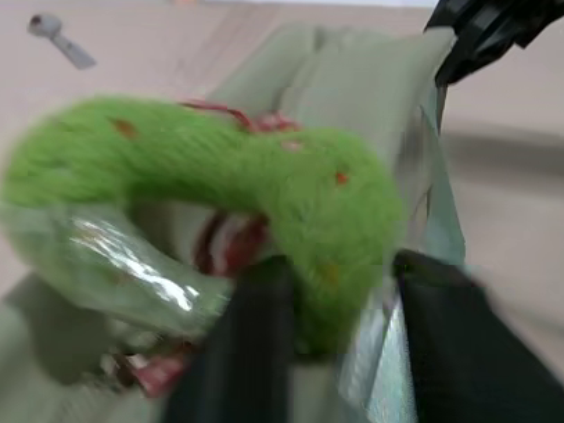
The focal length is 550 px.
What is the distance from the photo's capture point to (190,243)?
0.112 meters

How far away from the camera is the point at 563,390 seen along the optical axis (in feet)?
0.211

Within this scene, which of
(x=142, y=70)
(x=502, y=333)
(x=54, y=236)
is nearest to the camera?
(x=502, y=333)

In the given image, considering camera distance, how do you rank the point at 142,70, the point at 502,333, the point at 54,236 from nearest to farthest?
the point at 502,333 → the point at 54,236 → the point at 142,70

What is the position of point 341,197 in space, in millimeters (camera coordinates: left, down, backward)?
(-10, -2, -90)

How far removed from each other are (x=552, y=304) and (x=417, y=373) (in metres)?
0.239

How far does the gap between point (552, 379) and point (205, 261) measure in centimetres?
6.7

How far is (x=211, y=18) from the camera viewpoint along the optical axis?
2.033 feet

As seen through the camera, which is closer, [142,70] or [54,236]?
[54,236]

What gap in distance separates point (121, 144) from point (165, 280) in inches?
1.13

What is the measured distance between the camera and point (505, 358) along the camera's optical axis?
68 mm

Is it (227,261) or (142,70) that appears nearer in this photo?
(227,261)

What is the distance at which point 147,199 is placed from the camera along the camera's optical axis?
108 millimetres

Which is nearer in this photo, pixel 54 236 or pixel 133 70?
pixel 54 236

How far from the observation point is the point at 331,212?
89 millimetres

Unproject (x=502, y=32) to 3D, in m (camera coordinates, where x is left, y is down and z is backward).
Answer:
(-0.102, -0.083, -0.254)

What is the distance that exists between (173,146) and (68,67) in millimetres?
484

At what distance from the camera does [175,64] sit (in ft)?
1.740

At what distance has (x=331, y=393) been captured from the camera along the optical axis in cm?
9.9

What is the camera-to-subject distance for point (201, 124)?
11.1 centimetres

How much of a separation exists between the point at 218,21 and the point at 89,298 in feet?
1.826

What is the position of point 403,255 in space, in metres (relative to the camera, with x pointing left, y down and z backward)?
(-0.020, 0.007, -0.090)
